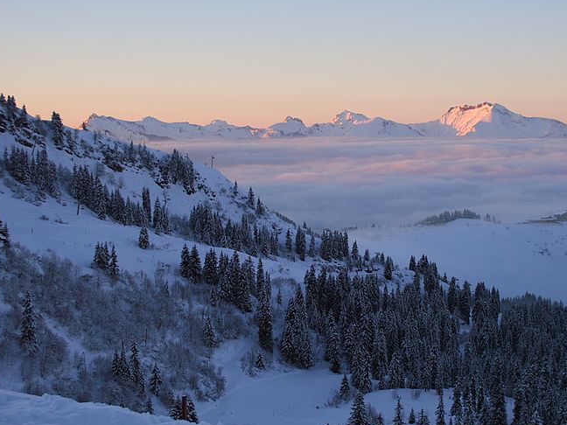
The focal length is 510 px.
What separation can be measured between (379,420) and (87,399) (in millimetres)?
35191

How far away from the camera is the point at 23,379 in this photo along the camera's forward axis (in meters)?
62.0

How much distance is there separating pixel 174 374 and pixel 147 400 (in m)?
9.05

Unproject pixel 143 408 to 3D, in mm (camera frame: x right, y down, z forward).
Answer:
(-17823, 25279, 66130)

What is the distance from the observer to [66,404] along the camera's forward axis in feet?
65.5

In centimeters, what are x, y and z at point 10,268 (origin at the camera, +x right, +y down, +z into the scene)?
(-3939, 823, 7750)

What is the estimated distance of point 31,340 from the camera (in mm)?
66638

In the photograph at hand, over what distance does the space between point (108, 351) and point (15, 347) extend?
38.5ft

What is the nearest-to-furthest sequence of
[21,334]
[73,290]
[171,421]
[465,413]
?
[171,421] < [465,413] < [21,334] < [73,290]

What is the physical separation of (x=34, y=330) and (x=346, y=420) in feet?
140

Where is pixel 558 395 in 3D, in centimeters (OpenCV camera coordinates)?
(4194, 2793, 7397)

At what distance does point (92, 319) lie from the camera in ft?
253

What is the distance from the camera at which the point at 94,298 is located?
3193 inches

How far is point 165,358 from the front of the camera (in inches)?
3097

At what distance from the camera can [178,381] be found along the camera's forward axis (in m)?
75.7

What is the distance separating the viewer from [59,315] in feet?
246

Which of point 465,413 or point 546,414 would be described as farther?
point 546,414

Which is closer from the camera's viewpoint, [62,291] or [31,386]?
[31,386]

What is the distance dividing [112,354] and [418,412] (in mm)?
44536

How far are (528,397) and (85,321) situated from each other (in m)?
66.5

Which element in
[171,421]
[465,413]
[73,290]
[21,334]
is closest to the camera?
[171,421]

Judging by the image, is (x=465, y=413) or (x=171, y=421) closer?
(x=171, y=421)

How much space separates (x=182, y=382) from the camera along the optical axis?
75889 mm
